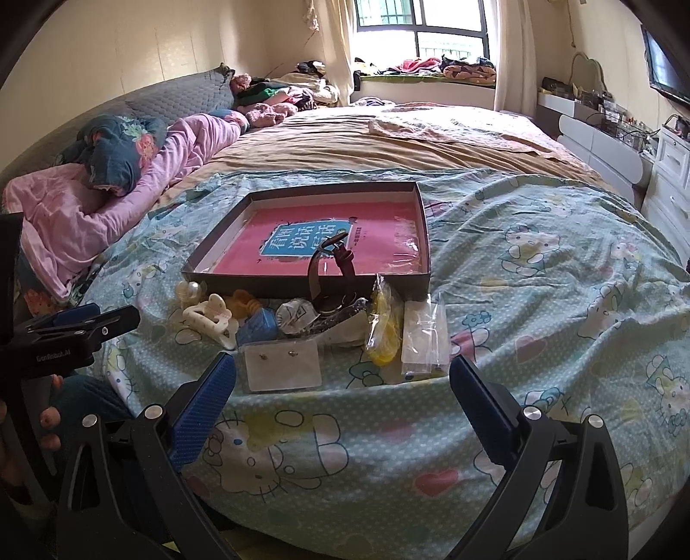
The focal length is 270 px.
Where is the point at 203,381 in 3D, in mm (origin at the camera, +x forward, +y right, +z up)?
(87, -54, -38)

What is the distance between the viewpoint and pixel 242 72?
1.70 metres

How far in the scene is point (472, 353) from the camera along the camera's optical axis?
207 mm

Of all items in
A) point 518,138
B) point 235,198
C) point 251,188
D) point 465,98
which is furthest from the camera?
point 465,98

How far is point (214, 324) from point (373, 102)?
2.61m

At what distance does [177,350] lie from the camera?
0.24 metres

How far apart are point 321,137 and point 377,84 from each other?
6.909 feet

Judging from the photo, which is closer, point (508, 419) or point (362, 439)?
point (508, 419)

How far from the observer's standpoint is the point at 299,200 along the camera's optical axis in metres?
0.45

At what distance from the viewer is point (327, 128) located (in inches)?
39.72

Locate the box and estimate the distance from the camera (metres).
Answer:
(425, 241), 0.288 metres

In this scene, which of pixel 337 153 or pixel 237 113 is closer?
pixel 337 153

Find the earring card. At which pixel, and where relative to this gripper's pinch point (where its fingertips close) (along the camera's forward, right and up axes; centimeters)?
(283, 364), offset (8.0, -5.1, -3.1)

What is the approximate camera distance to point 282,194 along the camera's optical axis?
1.471ft

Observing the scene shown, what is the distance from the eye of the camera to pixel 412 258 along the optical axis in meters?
0.31

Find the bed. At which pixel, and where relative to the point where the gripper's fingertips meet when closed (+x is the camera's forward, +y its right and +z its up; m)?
[539, 267], offset (0.133, 0.243, 0.056)

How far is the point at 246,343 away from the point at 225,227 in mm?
251

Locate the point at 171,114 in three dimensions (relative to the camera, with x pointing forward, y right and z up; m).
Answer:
(1.203, -1.132, 1.116)

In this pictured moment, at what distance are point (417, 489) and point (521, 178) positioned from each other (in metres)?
0.57

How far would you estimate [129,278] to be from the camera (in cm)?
35.9
